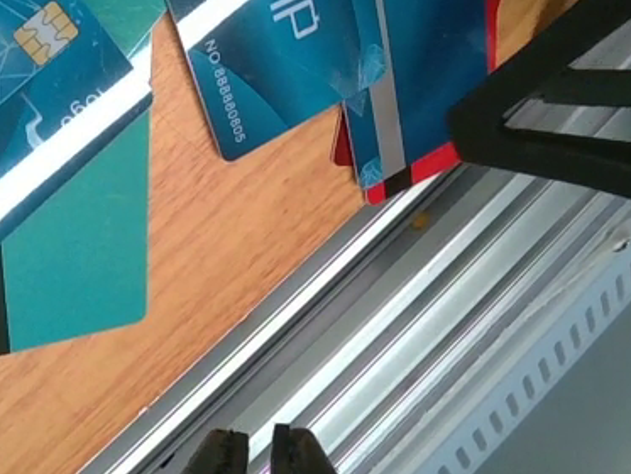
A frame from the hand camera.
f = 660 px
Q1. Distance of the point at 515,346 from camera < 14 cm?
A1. No.

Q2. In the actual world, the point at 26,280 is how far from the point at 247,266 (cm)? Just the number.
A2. 6.2

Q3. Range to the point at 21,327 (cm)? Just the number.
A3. 15.0

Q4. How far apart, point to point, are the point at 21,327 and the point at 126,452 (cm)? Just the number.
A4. 7.1

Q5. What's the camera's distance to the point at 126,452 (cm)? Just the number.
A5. 20.3

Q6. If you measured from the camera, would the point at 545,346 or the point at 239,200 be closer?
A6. point at 239,200

